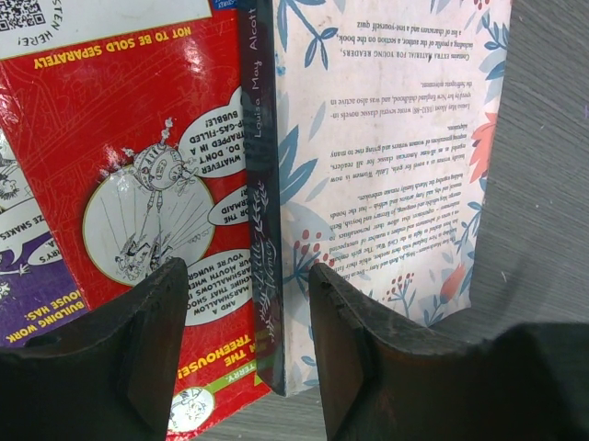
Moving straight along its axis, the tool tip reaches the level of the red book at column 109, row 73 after 3 centimetres.
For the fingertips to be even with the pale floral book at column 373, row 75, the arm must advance 5 centimetres.
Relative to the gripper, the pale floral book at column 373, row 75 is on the right.
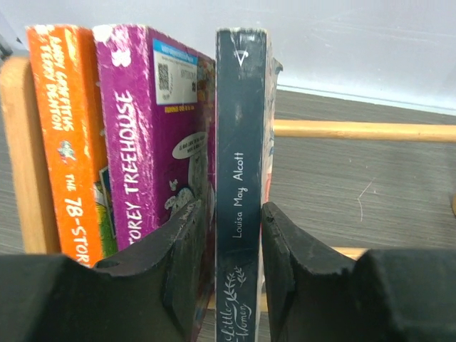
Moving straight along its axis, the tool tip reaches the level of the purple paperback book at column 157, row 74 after 4 centimetres.
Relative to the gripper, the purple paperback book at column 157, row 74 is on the left.
